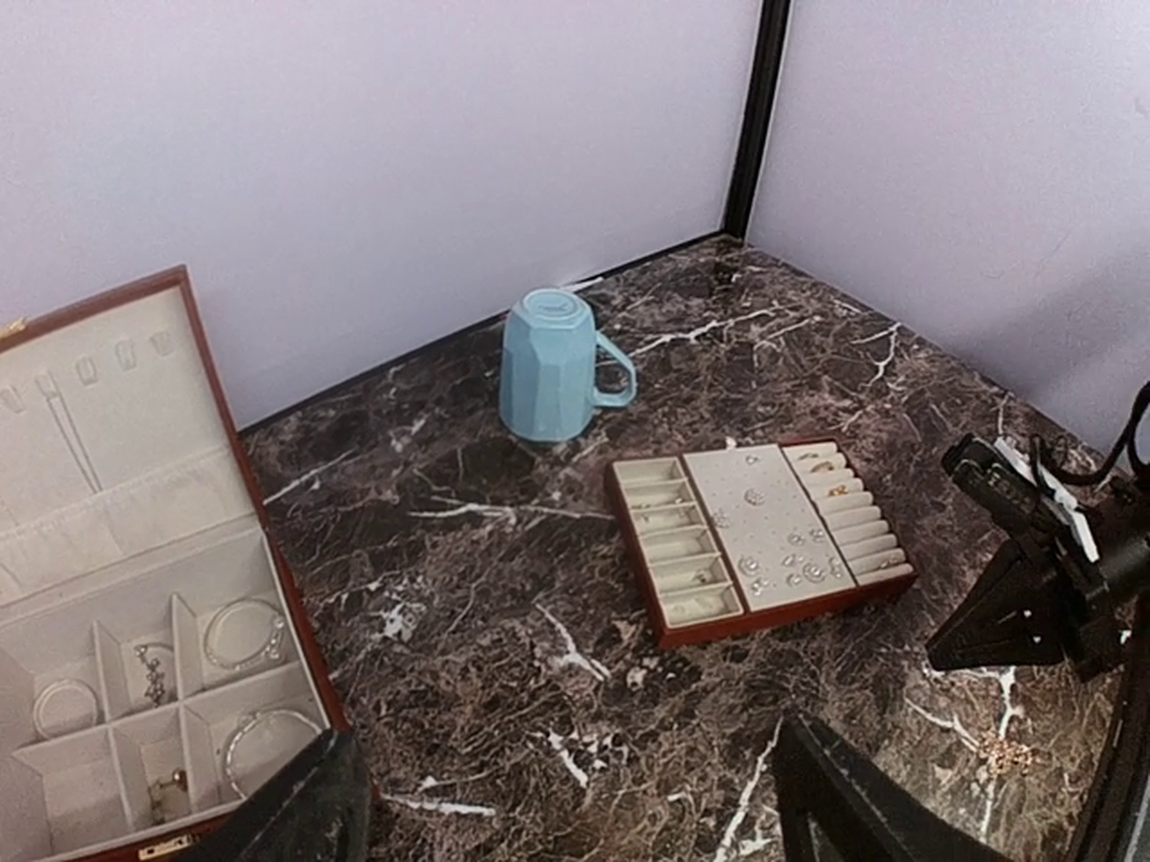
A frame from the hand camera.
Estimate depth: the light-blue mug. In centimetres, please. about 47.0 centimetres
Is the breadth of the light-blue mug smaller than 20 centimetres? yes
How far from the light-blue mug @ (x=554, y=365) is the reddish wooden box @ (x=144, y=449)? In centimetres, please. about 29.8 centimetres
